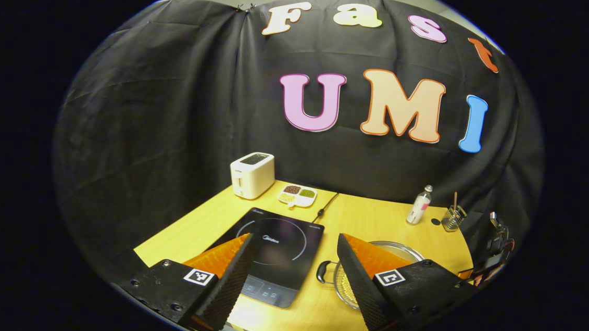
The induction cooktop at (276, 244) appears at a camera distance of 39.3 cm.
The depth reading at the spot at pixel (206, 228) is 47.1 cm.
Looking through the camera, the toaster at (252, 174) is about 63.5 cm away.
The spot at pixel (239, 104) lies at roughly 77.9 cm from the camera.
